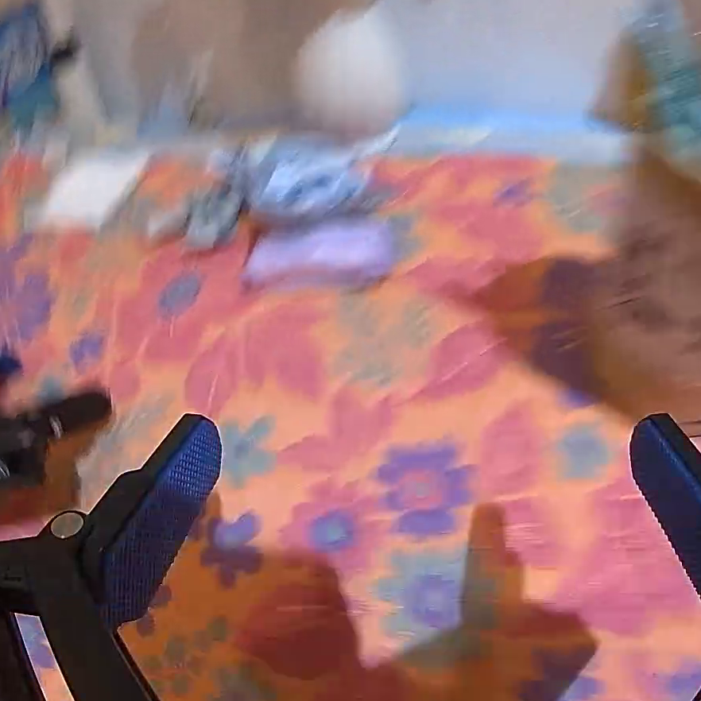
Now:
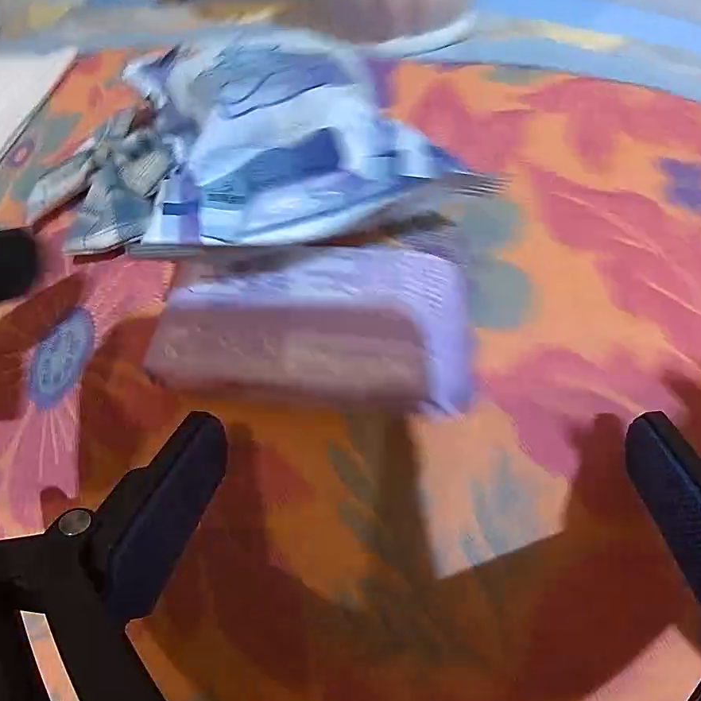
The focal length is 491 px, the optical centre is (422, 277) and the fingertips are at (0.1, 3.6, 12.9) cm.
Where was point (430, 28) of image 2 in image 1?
[371, 142]
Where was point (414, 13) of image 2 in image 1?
[362, 134]
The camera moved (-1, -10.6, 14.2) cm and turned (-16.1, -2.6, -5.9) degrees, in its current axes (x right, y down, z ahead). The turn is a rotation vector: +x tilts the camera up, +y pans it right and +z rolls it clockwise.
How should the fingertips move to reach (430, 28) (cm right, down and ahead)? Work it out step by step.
In image 1: (371, 142)
Lens distortion: too large to triangulate
Estimated depth: about 20.0 cm
Right of the camera: about 0.3 cm
Down from the camera: about -11.2 cm
Offset = (right, down, depth) - fingertips = (0.3, -11.2, 20.0) - (0.1, 3.6, 12.9) = (0.2, -14.8, 7.1) cm
Between the fingers? no
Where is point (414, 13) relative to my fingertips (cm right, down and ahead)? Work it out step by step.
In image 1: (362, 134)
Lens distortion: too large to triangulate
Estimated depth: about 18.8 cm
Right of the camera: about -0.4 cm
Down from the camera: about -11.2 cm
Offset = (right, down, depth) - fingertips = (-0.4, -11.2, 18.8) - (0.1, 3.6, 12.9) = (-0.5, -14.8, 5.9) cm
Between the fingers? no
